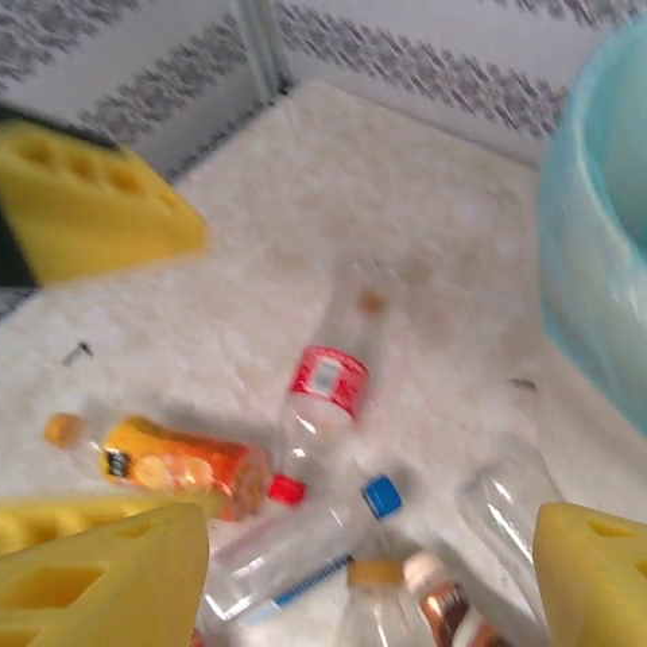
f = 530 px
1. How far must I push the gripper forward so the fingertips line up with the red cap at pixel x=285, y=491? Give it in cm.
The red cap at pixel x=285, y=491 is 25 cm ahead.
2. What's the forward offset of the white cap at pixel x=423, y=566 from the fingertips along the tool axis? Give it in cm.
Around 20 cm to go.
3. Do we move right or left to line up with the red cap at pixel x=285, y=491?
Looks like left.
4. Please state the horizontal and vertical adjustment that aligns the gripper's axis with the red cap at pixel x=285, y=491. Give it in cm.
The in-plane displacement from the gripper axis to the red cap at pixel x=285, y=491 amounts to 7 cm to the left and 23 cm down.
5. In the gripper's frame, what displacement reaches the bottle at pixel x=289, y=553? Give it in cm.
The hand-frame displacement from the fingertips to the bottle at pixel x=289, y=553 is 6 cm to the left, 28 cm down and 24 cm forward.
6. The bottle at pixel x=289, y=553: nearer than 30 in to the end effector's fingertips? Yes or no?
yes
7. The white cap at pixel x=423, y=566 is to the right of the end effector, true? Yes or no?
yes
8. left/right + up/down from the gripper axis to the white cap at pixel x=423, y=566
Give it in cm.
Move the gripper 4 cm to the right and 25 cm down.
